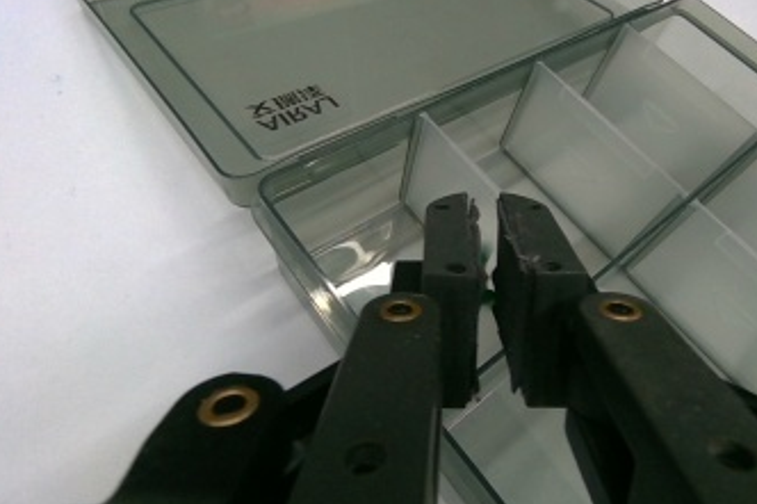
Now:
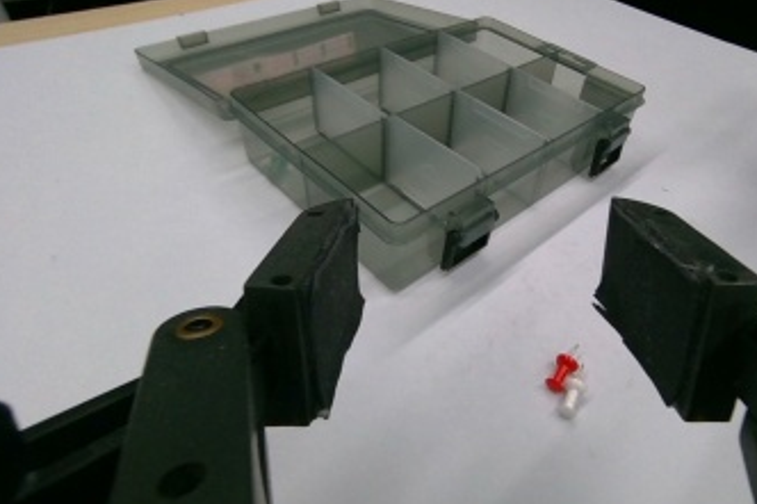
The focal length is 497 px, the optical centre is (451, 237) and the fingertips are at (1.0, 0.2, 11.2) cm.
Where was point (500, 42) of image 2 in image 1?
[702, 45]
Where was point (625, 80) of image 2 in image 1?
out of view
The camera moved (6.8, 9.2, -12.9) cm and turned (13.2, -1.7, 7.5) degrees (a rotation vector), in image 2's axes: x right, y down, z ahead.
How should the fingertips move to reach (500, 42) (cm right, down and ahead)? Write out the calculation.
Match in image 1: (702, 45)
Lens distortion: small
With the camera's turn undone = (702, 45) rotated by (-13.2, 1.7, -7.5) degrees = (685, 136)
Shift in x = 685 − 500 = 185 px
Pixels from centre = 685 − 451 = 234 px
Depth = (focal length × move right − pixels from centre × move ahead) / shift = (497 × 6.8 − 234 × (-12.9)) / 185 = (3379.6 − (-3018.6)) / 185 = 6398.2 / 185 = 34.6 cm
Right of the camera = (x − centre x) × depth / focal length = (500 − 451) × 34.6 / 497 = 3.4 cm
Down from the camera = (y − centre y) × depth / focal length = (42 − 237) × 34.6 / 497 = -13.6 cm
From the fingertips = (right, down, depth) − fingertips = (3.4, -13.6, 34.6) − (1.0, 0.2, 11.2) = (2.4, -13.8, 23.4) cm
Would closing now pinch that exact spot? no
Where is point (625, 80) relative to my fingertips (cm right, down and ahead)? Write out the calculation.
Match in image 1: out of view, so can't triangulate
Depth ≈ 29.9 cm
Right of the camera = (x − centre x) × depth / focal length = (625 − 451) × 29.9 / 497 = 10.5 cm
Down from the camera = (y − centre y) × depth / focal length = (80 − 237) × 29.9 / 497 = -9.4 cm
From the fingertips = (right, down, depth) − fingertips = (10.5, -9.4, 29.9) − (1.0, 0.2, 11.2) = (9.5, -9.6, 18.7) cm
Would closing now pinch that exact spot? no
